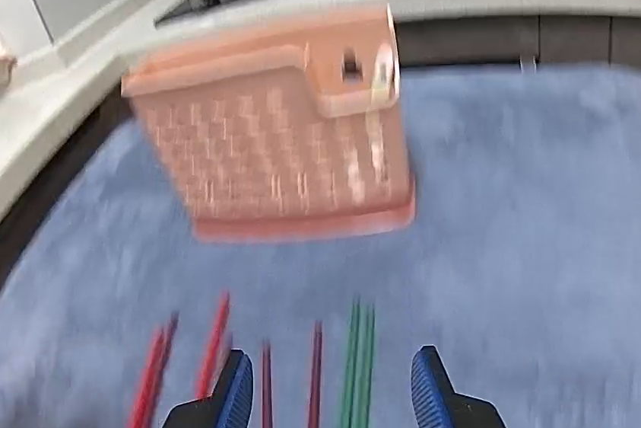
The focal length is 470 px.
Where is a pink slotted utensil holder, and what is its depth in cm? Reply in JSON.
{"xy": [280, 146], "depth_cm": 30.7}
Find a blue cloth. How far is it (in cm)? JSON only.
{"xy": [557, 268], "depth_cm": 28.9}
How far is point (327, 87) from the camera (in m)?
0.331
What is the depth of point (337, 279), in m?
0.326
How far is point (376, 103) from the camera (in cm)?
27.9
